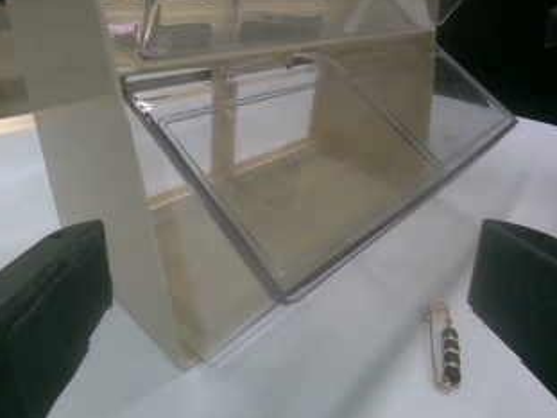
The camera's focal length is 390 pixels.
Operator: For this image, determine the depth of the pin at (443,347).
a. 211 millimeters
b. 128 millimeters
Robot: a
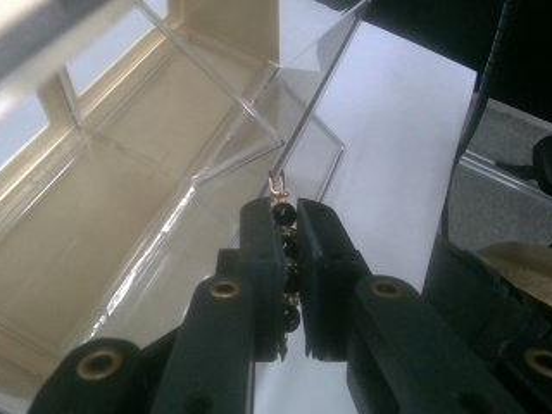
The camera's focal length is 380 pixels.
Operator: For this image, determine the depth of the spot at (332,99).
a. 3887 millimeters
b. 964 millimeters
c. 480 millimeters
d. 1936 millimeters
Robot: c
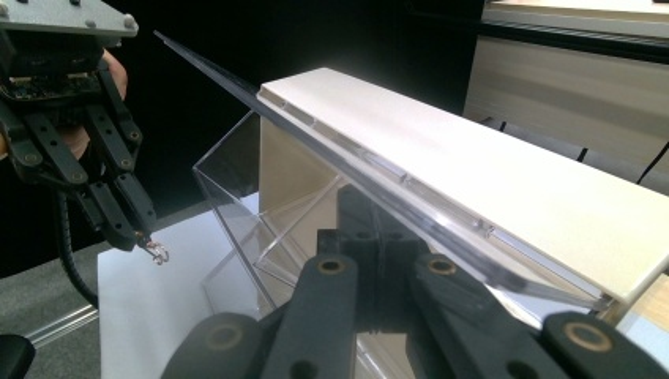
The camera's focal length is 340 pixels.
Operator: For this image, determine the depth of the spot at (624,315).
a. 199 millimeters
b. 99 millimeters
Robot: b
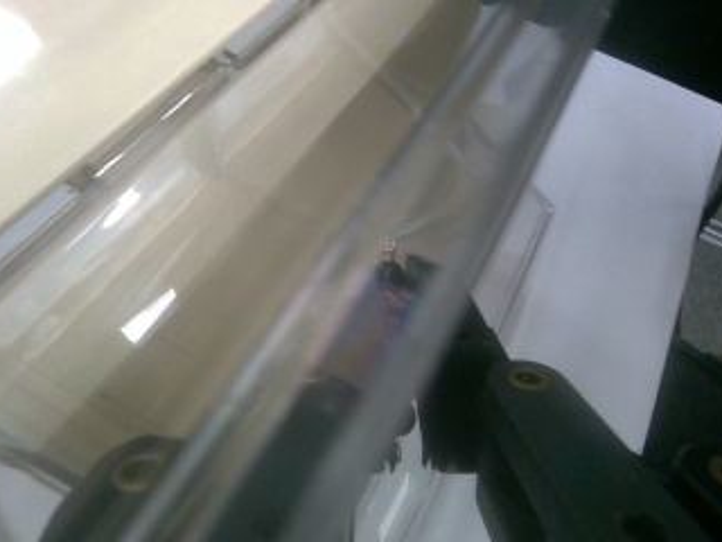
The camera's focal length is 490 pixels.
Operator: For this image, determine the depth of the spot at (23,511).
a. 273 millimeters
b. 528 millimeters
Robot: a
